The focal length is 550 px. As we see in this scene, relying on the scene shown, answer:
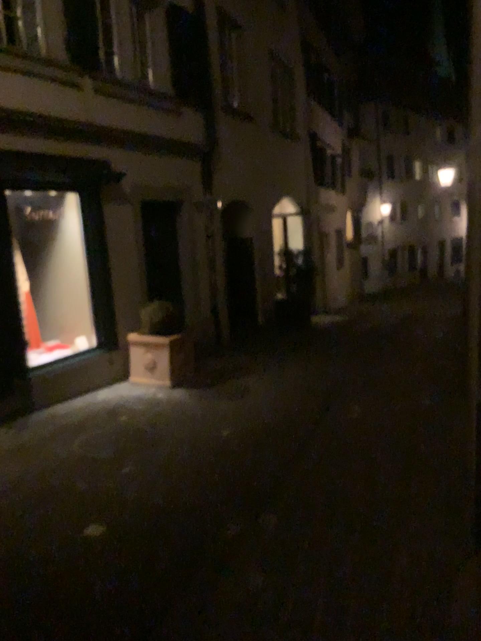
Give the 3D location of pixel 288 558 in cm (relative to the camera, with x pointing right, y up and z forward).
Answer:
(23, -115, 256)

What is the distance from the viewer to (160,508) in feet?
10.1

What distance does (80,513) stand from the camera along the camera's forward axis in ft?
10.0

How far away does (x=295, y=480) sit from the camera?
3381 millimetres

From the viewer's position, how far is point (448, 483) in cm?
317

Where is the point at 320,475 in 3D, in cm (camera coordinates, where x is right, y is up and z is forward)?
(51, -102, 342)

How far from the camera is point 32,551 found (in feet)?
8.85

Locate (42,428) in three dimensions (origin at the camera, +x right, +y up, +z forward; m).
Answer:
(-1.63, -0.95, 4.51)

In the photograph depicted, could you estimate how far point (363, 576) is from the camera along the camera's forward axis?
236 centimetres

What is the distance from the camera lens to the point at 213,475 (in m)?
3.49

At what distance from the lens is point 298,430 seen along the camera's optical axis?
428cm

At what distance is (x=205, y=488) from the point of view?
332 cm

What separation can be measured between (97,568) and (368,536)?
1.30m

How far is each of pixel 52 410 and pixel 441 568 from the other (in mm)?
3673

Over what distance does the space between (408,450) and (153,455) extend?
69.5 inches
